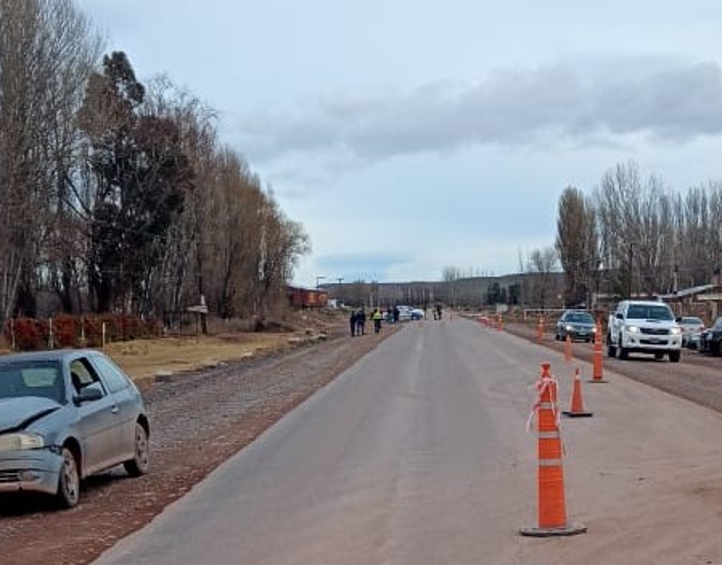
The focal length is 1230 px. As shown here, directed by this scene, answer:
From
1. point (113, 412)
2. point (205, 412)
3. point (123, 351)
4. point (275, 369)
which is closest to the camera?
point (113, 412)

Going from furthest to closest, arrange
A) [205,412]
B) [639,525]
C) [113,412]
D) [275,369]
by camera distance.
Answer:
[275,369] → [205,412] → [113,412] → [639,525]

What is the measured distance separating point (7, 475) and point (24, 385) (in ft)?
5.32

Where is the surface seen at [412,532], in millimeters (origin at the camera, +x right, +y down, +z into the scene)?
(415, 2005, 9909)

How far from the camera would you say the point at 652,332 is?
39327 millimetres

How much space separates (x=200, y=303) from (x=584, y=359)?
43.1 m

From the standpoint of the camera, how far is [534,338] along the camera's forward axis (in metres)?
63.6

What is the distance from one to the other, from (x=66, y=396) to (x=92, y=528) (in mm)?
2010

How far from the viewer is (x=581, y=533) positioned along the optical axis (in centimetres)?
952

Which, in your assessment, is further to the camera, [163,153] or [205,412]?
[163,153]

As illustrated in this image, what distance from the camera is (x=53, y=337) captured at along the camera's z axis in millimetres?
55635

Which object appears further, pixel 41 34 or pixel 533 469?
pixel 41 34

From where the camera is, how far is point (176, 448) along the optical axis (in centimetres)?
1750

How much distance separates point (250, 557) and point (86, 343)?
49986mm

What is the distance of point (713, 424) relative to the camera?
18.2 meters

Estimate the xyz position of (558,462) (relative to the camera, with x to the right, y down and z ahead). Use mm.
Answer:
(1517, 1380, 9411)

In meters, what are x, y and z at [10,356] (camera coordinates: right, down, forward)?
(-3.76, 0.79, 13.25)

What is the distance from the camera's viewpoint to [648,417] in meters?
19.3

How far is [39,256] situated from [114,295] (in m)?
6.94

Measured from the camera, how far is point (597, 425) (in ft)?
59.8

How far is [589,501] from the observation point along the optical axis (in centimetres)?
1118

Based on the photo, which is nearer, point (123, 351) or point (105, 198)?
point (123, 351)

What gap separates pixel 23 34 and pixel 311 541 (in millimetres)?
49867
